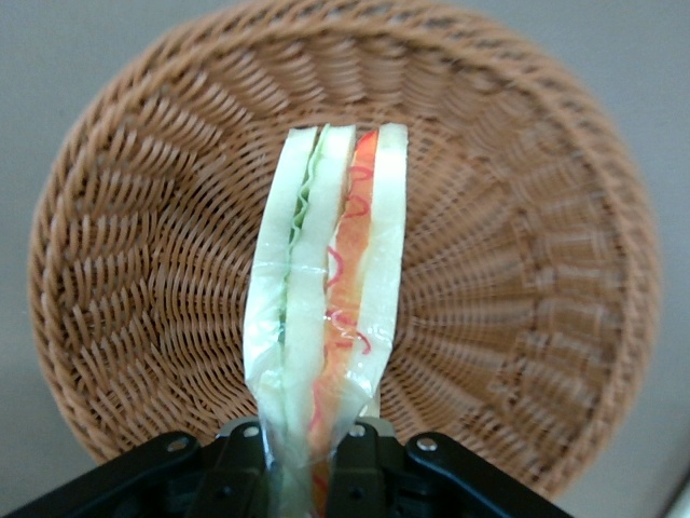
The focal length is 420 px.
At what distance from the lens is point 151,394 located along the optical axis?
0.238 metres

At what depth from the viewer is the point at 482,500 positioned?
89mm

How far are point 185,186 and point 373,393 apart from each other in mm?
152

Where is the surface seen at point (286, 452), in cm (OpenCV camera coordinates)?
(-1.8, 5.5, 12.2)

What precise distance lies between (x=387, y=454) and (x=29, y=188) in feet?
0.790

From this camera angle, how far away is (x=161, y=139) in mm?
191

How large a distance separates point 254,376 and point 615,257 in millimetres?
167

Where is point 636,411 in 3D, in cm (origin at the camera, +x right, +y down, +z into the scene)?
(18.9, 9.6, 27.1)

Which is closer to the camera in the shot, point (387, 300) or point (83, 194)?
point (387, 300)

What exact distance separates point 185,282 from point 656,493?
342 mm

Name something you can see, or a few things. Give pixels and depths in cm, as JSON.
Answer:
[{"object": "wicker weave", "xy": [141, 281], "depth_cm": 23.0}]

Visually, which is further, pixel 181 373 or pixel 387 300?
pixel 181 373

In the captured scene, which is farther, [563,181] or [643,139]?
[643,139]

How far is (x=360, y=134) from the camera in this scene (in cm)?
20.9

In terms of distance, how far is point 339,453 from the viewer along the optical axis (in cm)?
10.7

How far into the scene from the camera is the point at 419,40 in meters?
0.163

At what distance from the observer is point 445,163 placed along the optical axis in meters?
0.216

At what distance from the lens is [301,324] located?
132 millimetres
